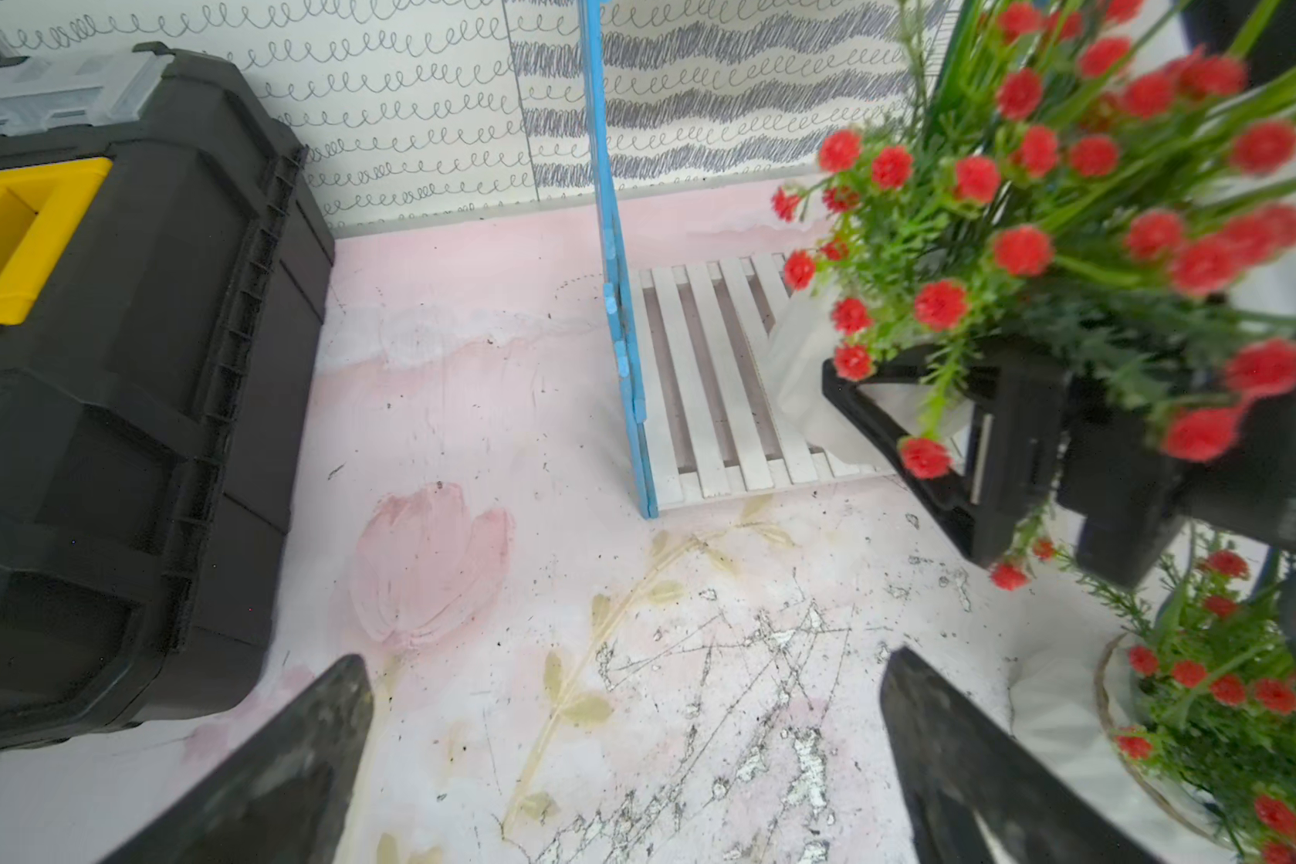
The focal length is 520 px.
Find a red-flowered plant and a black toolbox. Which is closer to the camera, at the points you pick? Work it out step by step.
Red-flowered plant: at (1123, 248), depth ≈ 10.9 cm
Black toolbox: at (99, 418), depth ≈ 23.3 cm
Compare the depths: 10.9 < 23.3
Answer: red-flowered plant
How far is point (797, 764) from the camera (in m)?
0.287
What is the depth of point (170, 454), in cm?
26.2
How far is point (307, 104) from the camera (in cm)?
46.2
